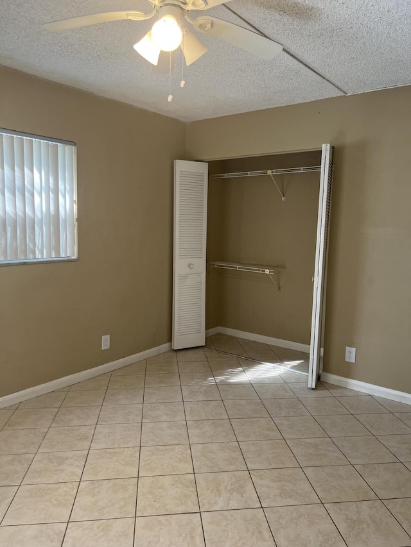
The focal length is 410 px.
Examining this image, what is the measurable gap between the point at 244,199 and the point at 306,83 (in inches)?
72.0

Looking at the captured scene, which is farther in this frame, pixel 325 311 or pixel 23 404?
pixel 325 311

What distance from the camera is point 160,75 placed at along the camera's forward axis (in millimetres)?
2797

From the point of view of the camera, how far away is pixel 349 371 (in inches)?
133

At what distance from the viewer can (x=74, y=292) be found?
327cm

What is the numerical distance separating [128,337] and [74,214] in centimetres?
126

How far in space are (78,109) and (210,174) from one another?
5.69ft

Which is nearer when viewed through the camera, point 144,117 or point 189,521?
point 189,521

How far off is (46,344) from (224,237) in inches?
98.1

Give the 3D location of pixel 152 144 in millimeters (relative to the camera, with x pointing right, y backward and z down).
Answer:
(-498, -3818, -1213)

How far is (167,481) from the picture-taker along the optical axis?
6.95 feet

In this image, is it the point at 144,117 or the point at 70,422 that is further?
the point at 144,117

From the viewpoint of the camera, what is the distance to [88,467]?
222cm

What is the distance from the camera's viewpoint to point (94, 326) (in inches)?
137

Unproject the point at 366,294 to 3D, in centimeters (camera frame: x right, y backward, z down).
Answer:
(128, -324, 16)

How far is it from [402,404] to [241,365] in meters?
1.41

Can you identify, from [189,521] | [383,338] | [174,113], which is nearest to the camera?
[189,521]

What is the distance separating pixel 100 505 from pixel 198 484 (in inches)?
19.5

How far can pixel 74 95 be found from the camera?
3.12 meters

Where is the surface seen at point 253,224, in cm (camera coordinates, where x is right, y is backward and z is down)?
(54, -463, -56)

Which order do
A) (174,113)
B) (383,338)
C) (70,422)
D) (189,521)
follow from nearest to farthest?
(189,521) → (70,422) → (383,338) → (174,113)

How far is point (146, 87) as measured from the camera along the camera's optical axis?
10.1ft

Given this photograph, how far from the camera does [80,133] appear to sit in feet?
10.5
